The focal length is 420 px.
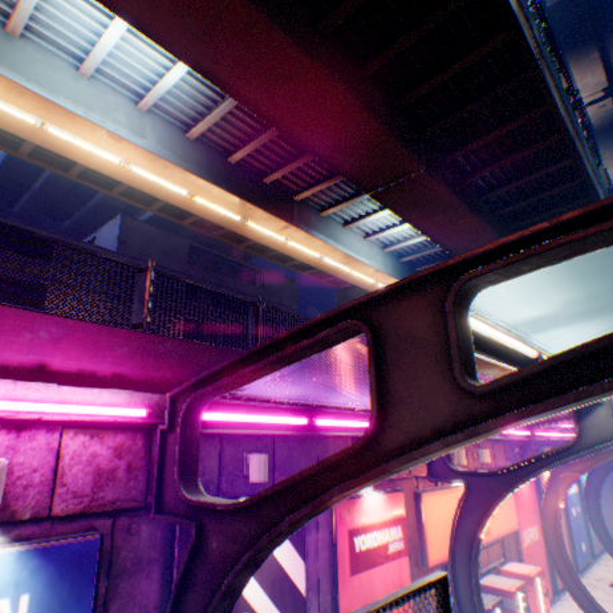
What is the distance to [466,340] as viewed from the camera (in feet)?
10.3

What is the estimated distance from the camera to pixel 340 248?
1949cm

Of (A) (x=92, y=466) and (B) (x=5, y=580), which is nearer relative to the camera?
(B) (x=5, y=580)

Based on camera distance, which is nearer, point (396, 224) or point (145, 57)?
point (145, 57)

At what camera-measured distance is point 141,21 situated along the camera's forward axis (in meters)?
8.47

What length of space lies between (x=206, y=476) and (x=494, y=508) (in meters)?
6.32

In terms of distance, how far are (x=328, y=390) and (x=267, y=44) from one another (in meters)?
7.57

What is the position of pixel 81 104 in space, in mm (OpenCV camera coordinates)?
(-6054, -5437, 10888)

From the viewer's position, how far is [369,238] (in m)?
21.2

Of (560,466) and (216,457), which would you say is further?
(560,466)

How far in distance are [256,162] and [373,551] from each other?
41.6ft

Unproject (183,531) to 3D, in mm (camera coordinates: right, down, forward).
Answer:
(-1675, 3047, 5609)

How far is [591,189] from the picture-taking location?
717 inches

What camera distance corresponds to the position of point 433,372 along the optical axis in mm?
3145

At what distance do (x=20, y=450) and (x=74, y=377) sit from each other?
3.25 ft

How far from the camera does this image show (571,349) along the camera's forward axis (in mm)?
2588

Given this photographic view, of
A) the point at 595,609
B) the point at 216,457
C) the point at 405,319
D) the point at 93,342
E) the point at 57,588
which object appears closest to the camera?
the point at 405,319

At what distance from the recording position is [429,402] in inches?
123

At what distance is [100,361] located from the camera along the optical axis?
533cm

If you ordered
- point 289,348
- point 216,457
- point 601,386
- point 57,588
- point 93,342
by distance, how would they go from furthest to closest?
point 216,457, point 93,342, point 57,588, point 289,348, point 601,386

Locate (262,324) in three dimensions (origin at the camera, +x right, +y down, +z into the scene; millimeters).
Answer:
(-909, 355, 8388)

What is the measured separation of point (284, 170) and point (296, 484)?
13614 millimetres

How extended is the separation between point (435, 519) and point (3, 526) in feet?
31.4
